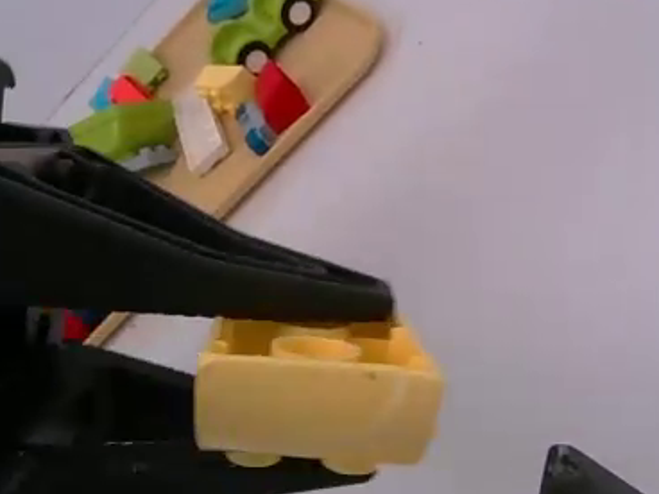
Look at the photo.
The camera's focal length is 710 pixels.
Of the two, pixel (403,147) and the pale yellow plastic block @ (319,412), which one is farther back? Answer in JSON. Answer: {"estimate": "pixel (403,147)"}
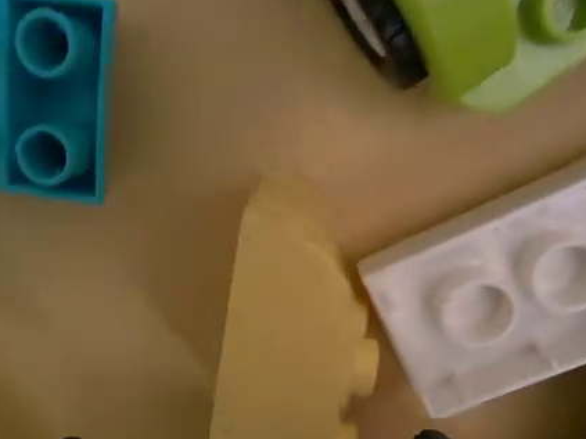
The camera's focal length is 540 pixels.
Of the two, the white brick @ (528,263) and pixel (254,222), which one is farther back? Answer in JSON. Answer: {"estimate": "white brick @ (528,263)"}
